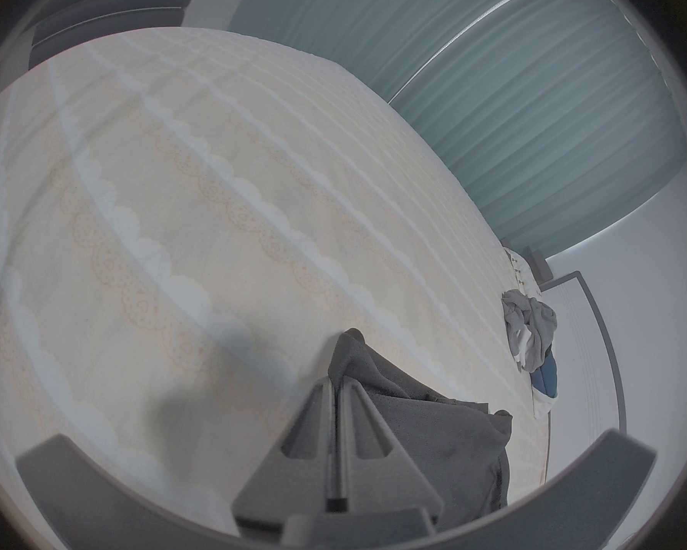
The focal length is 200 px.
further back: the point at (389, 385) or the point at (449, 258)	the point at (449, 258)
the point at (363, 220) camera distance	19.3 centimetres
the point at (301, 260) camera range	13.1 centimetres
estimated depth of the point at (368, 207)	20.9 centimetres
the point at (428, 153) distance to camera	72.9 centimetres
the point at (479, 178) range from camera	115.3 centimetres
